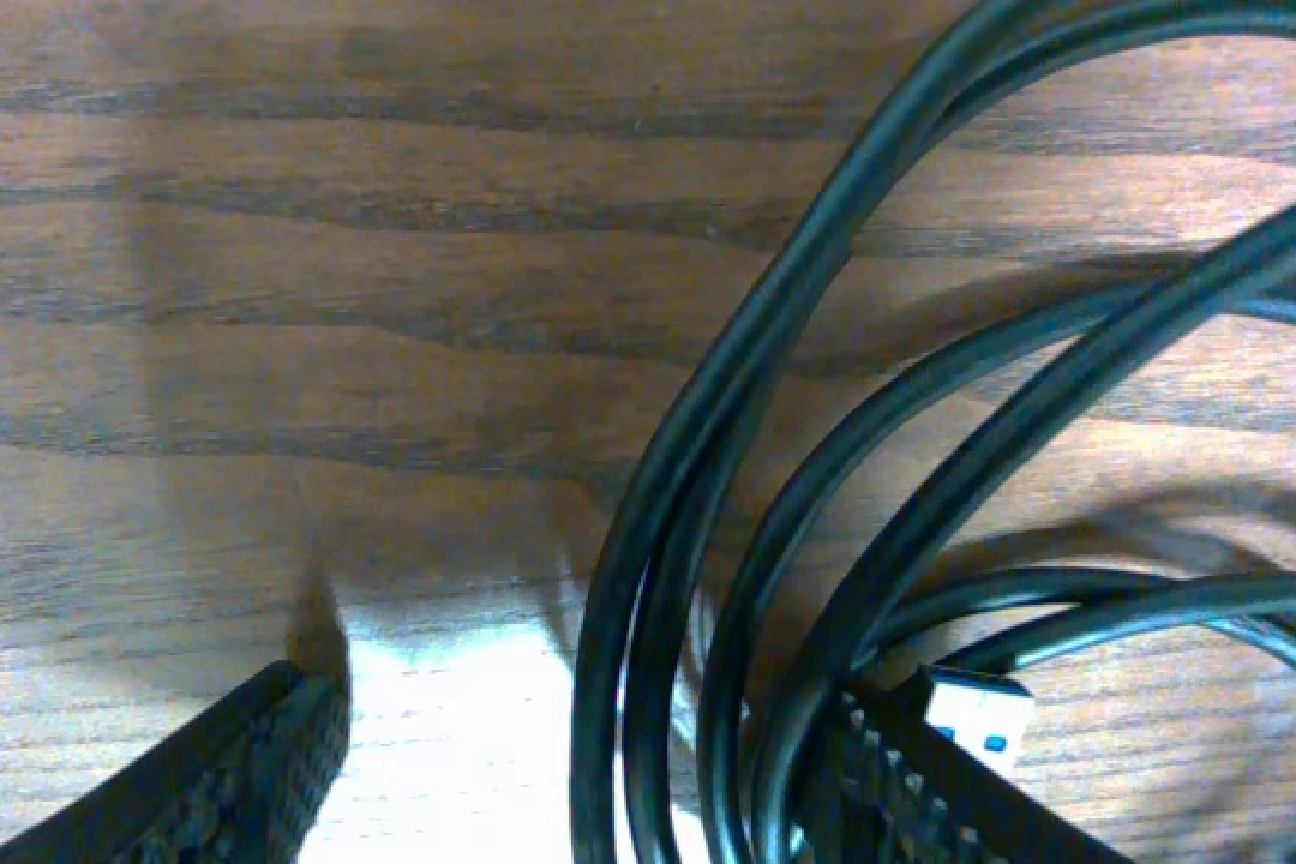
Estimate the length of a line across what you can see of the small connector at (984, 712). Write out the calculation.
Real size: about 1.4 cm
Opposite edges: (923, 671), (1021, 737)
Apparent size = sqrt((1021 - 923)^2 + (737 - 671)^2) = 118 px
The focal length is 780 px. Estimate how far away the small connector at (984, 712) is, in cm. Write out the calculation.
Distance from the camera = focal length * real size / apparent size = 780 * 1.4 / 118 = 9.3 cm
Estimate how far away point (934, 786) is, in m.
0.066
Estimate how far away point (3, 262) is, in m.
0.079
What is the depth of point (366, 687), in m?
0.096
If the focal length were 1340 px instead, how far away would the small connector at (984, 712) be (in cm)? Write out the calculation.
Distance from the camera = focal length * real size / apparent size = 1340 * 1.4 / 118 = 15.9 cm
